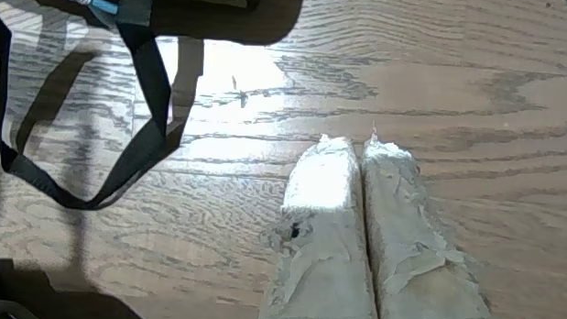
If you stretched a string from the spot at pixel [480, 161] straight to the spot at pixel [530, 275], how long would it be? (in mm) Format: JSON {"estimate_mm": 130}
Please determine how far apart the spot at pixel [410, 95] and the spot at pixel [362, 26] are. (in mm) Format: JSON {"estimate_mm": 86}
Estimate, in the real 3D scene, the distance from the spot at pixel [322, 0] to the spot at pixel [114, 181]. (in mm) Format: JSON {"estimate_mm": 279}
